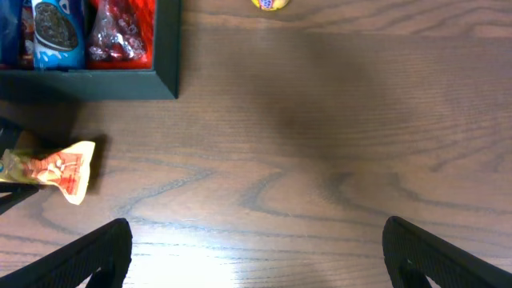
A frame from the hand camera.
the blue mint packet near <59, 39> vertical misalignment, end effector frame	5.9 cm up
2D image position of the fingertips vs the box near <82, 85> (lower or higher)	lower
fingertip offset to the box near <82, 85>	17.2 cm left, 1.7 cm up and 18.4 cm forward
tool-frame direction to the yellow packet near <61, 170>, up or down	down
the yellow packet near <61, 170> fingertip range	25.8 cm
